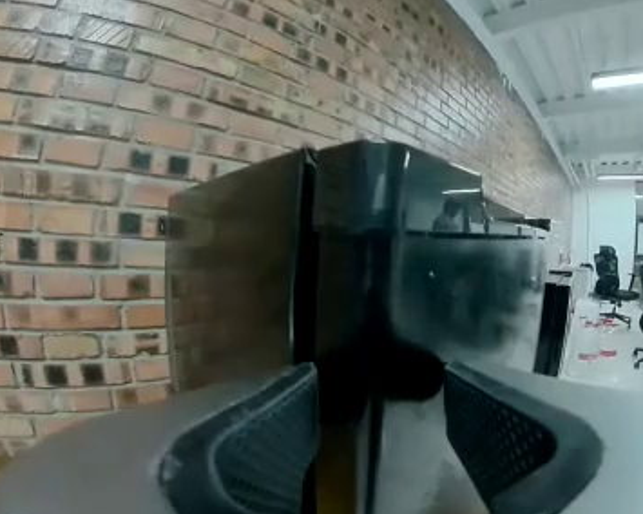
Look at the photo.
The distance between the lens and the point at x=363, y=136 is 80.7 centimetres.
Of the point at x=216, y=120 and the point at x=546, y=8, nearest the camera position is the point at x=216, y=120.
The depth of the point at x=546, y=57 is 158.4 centimetres.
